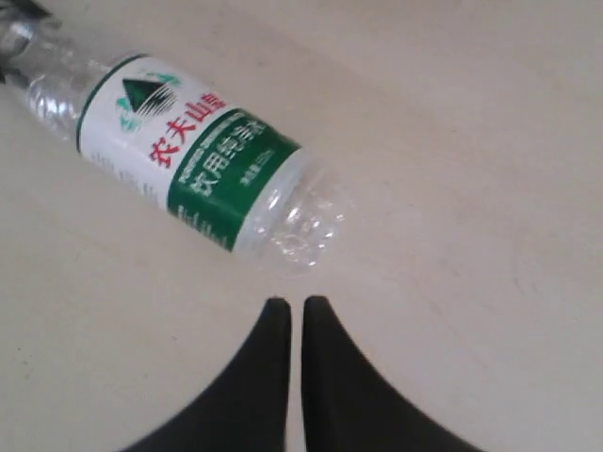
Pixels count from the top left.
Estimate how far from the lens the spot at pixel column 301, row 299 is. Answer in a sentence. Relative to the camera, the spot at pixel column 301, row 299 sits at a depth of 252 millimetres.
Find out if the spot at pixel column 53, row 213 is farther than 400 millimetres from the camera no
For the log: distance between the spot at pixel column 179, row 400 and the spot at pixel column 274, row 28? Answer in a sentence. The real-world distance between the spot at pixel column 179, row 400 and the spot at pixel column 274, row 28 is approximately 219 millimetres.
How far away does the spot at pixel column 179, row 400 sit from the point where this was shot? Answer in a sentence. Along the camera's viewing axis, the spot at pixel column 179, row 400 is 249 millimetres out.
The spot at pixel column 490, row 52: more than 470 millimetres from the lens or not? no
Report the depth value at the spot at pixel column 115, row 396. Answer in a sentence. The estimated depth of the spot at pixel column 115, row 396 from the camera is 252 millimetres.
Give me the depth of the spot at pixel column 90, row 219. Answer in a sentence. The estimated depth of the spot at pixel column 90, row 219 from the camera is 271 millimetres.
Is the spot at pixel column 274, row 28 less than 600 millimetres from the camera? yes
